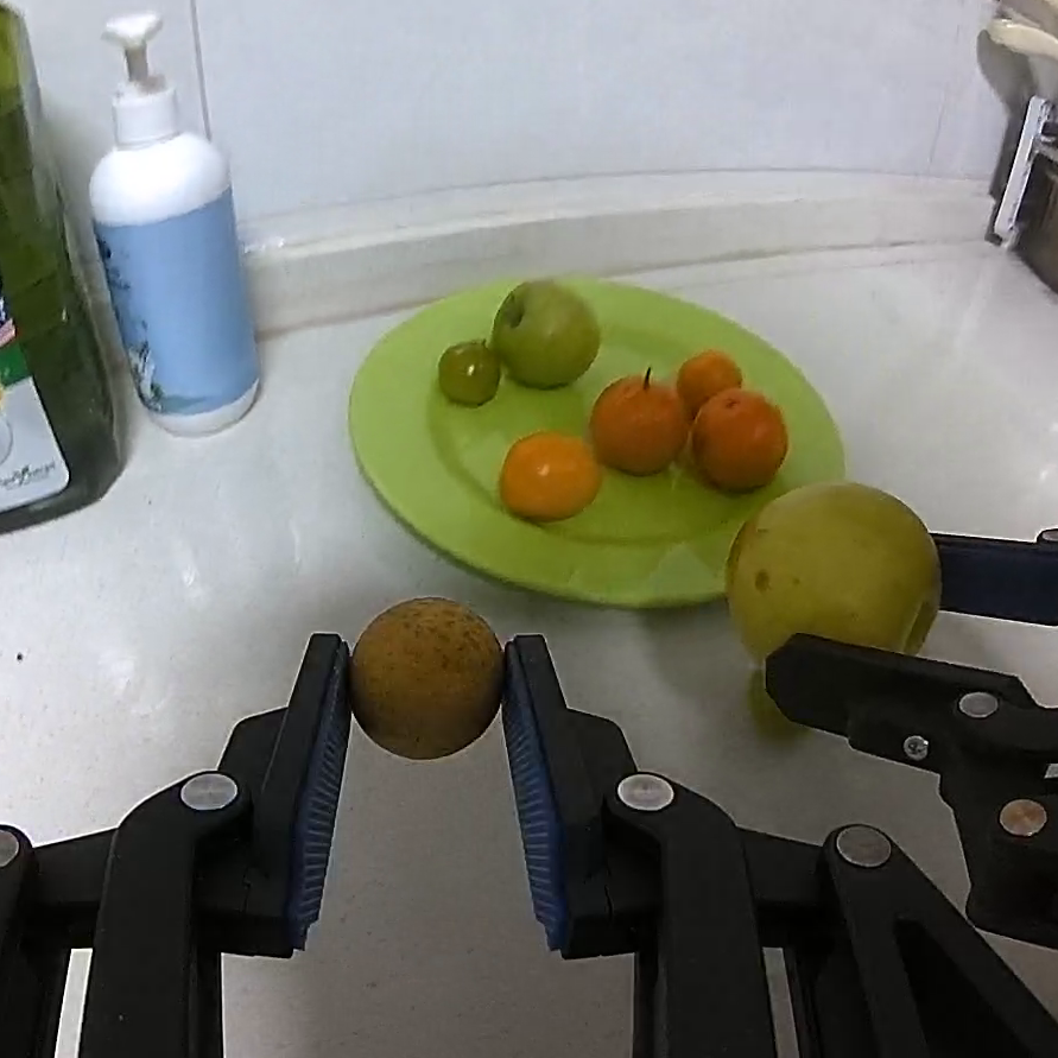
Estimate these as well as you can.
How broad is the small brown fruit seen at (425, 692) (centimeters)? About 2.5cm across.
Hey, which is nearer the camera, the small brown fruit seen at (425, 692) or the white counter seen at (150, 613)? Should be the small brown fruit.
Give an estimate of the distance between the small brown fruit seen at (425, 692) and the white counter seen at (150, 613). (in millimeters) roughly 181mm
